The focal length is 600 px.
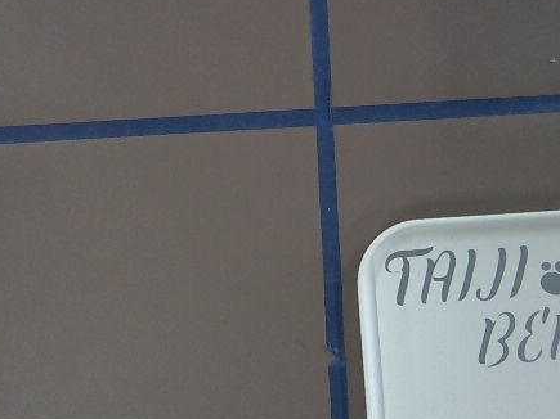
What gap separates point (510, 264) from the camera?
1.108 ft

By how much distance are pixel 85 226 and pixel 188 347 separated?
9.1cm

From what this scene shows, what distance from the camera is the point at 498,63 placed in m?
0.336

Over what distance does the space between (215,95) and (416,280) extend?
6.02 inches

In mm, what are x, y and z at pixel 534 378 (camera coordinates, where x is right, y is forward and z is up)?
(141, 341, -93)

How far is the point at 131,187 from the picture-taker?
339mm

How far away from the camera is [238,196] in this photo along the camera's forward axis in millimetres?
339

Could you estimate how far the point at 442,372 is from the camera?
340mm

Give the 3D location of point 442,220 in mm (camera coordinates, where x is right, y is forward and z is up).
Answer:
(88, 332, -6)

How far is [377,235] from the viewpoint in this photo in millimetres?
340

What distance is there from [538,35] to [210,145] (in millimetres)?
192

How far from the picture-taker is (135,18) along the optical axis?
0.334 meters

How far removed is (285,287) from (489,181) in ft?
0.421

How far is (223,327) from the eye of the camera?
34.2 centimetres

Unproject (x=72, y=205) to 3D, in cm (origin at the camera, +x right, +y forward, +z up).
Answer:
(-11.9, 33.9, 0.3)

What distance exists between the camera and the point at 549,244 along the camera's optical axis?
0.337m

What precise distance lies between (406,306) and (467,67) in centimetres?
13.8

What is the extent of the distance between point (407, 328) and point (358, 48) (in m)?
0.159
